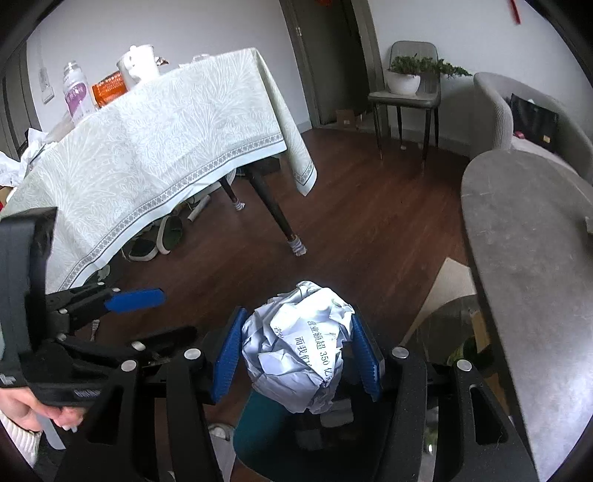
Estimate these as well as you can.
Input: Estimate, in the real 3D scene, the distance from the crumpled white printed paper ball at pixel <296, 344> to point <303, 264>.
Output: 74.6cm
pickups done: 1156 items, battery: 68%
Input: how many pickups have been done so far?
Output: 1156 items have been picked up so far.
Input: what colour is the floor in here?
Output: dark reddish brown
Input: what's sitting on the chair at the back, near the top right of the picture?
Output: it's a leafy green plant in a white pot.
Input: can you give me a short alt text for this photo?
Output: gripper holding crumpled paper above a bin
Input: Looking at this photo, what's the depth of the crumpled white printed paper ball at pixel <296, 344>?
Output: 9.0cm
